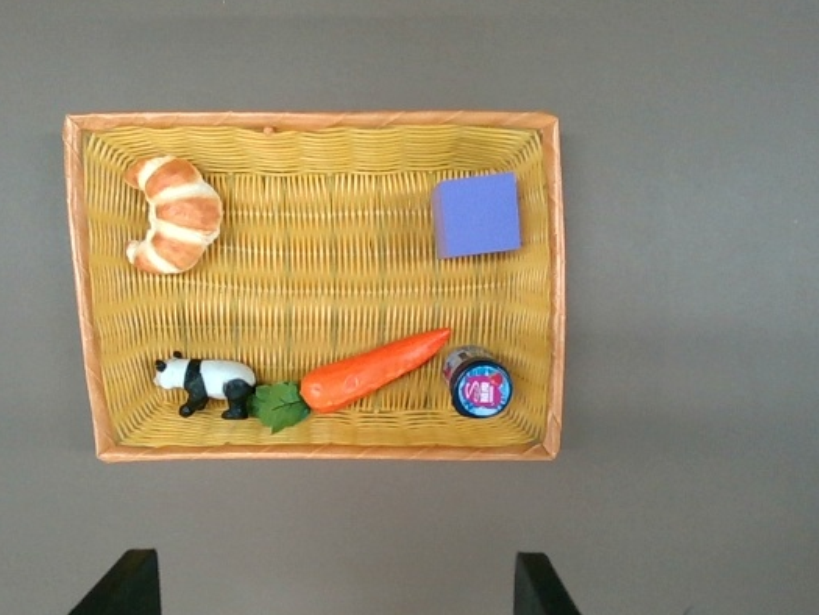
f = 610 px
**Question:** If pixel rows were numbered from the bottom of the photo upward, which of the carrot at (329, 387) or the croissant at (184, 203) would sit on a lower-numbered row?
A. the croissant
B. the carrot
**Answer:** B. the carrot

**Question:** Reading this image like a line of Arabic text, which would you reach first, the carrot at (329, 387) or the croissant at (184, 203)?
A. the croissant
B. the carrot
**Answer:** B. the carrot

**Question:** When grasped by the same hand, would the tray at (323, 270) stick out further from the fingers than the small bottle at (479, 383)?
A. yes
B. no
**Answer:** A. yes

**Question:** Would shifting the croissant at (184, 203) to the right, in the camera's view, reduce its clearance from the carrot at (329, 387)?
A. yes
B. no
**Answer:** A. yes

